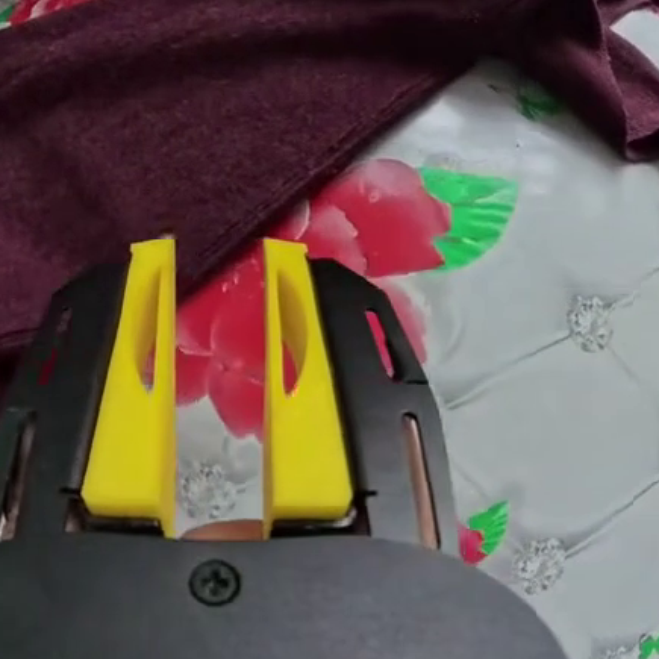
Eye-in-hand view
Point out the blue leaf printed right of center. That printed leaf is green, not blue.
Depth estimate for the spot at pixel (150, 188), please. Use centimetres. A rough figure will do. around 24cm
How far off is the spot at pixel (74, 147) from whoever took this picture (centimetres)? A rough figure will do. around 24cm
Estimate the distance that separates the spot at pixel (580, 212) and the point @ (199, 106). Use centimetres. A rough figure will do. around 27cm
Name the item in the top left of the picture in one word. Cloth
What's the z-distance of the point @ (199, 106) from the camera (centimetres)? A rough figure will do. around 25cm
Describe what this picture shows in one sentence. A black gripper with two yellow fingers is held over a pale, flower-printed surface with a dark maroon cloth lying on it.
